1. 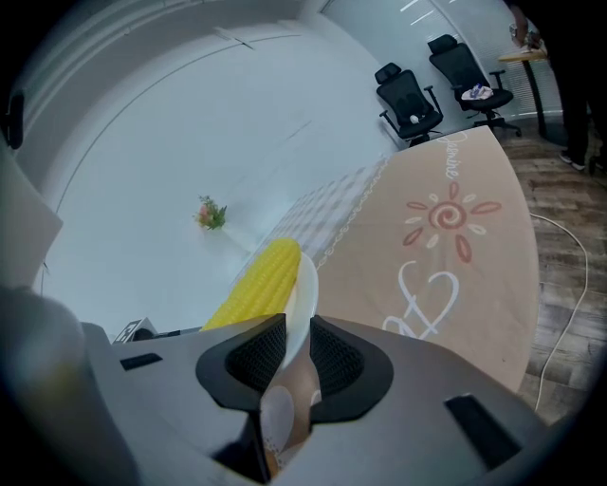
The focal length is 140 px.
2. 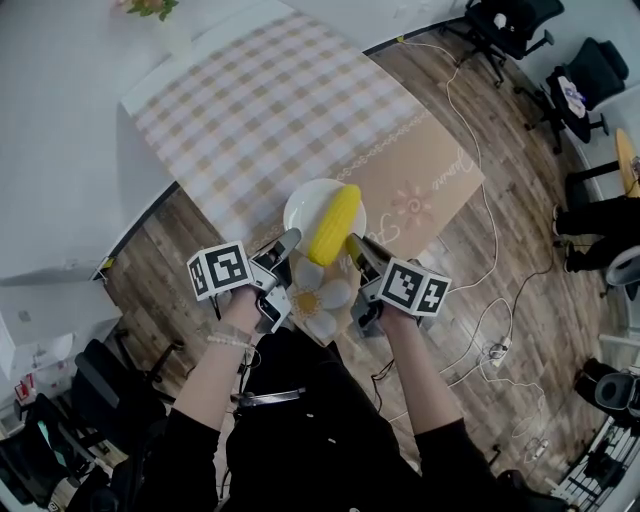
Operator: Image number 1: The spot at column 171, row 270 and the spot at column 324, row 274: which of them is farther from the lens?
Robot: Probably the spot at column 171, row 270.
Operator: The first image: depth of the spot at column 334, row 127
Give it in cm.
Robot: 98.9cm, roughly.
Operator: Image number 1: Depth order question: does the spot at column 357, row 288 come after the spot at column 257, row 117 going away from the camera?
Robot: no
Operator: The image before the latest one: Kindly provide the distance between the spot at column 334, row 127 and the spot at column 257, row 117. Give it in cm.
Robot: 63.1cm
